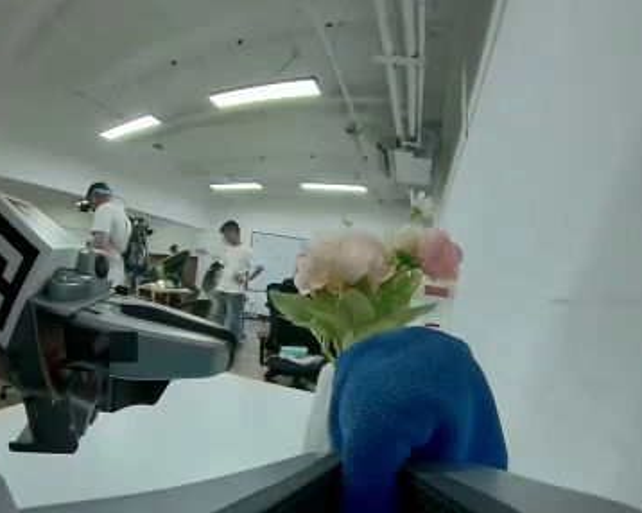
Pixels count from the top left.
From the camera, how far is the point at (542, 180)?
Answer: 438 mm
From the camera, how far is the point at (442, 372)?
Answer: 84 mm
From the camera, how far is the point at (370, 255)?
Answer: 201 mm
